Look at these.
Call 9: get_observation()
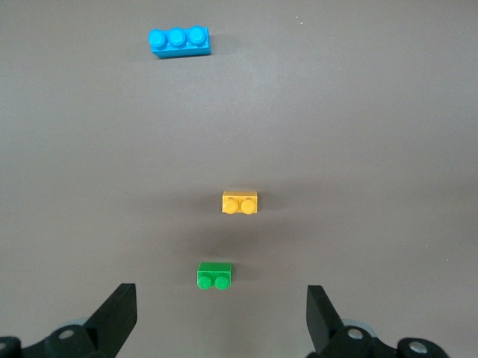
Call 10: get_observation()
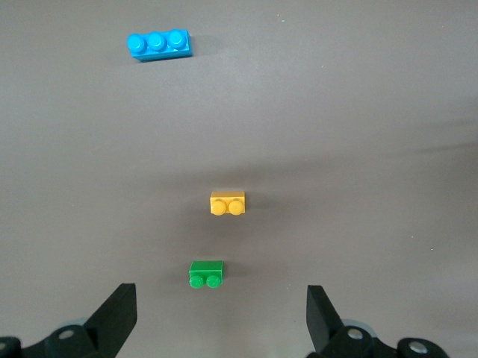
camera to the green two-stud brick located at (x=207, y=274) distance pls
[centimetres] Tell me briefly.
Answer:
55.0 cm, roughly.
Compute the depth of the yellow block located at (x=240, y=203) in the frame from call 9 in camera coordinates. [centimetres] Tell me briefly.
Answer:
Looks like 50.9 cm.
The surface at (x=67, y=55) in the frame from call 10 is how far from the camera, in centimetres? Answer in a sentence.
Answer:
That's 48.8 cm.
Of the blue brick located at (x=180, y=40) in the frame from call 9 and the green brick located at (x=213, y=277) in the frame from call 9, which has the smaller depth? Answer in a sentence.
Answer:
The nearer one is the blue brick.
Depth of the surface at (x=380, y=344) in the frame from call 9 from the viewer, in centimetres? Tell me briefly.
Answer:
Around 11.1 cm.
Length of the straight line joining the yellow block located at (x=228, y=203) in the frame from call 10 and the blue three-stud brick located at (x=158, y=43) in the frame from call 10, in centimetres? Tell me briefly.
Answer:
About 28.3 cm apart.
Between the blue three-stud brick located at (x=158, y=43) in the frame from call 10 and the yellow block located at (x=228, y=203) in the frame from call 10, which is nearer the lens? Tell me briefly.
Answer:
Looks like the blue three-stud brick.
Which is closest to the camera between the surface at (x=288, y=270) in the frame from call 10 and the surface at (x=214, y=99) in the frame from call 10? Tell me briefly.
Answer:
Closer: the surface at (x=214, y=99) in the frame from call 10
